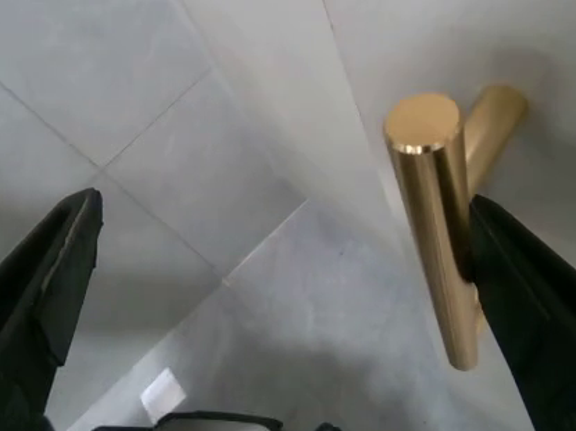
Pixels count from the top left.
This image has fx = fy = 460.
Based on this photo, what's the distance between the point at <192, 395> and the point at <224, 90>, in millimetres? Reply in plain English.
Just about 570 mm.
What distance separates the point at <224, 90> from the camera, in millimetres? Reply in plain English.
659 mm, roughly.
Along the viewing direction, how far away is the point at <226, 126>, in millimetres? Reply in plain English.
Close to 700 mm.
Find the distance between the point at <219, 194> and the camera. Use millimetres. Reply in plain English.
The point at <219, 194> sits about 774 mm away.
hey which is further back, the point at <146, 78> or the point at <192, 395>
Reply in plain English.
The farther one is the point at <192, 395>.
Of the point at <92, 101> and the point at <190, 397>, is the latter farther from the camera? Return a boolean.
True
